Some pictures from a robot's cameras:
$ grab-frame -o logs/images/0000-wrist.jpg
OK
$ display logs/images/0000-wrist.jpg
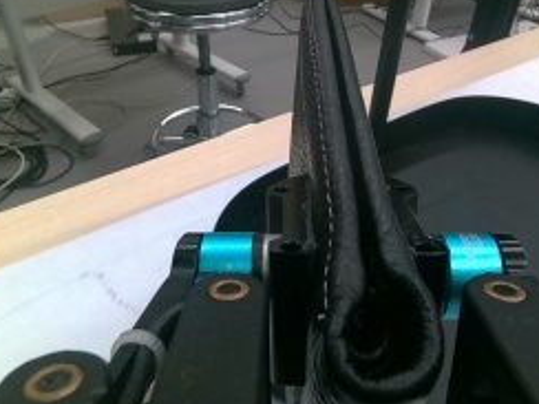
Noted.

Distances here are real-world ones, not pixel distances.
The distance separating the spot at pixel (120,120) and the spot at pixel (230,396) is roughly 1.6 metres.
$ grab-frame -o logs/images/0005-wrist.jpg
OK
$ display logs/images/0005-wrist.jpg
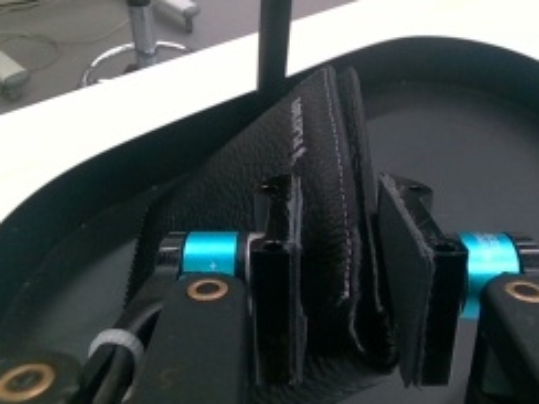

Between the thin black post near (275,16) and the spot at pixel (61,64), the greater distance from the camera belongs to the spot at pixel (61,64).
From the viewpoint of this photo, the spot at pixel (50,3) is 1.6 metres away.
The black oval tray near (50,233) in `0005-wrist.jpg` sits 0.2 metres from the camera.
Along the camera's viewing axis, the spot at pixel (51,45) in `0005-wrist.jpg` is 1.5 metres out.
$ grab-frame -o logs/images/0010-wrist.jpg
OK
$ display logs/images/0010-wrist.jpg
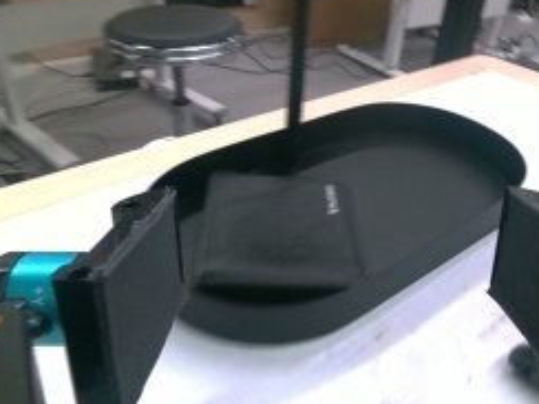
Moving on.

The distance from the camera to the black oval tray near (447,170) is 0.4 metres.
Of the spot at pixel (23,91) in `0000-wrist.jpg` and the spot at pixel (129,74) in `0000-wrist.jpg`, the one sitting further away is the spot at pixel (129,74) in `0000-wrist.jpg`.
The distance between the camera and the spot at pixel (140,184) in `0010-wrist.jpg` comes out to 0.4 metres.
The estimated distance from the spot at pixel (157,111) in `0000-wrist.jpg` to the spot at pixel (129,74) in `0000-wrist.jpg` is 0.3 metres.
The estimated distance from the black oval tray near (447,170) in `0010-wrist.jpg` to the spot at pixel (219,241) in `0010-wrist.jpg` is 0.2 metres.
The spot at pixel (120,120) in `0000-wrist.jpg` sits 1.6 metres from the camera.
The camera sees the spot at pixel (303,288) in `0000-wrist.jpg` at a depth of 0.1 metres.
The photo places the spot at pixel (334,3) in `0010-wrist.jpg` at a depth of 2.5 metres.
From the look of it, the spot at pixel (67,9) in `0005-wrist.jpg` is 1.6 metres from the camera.
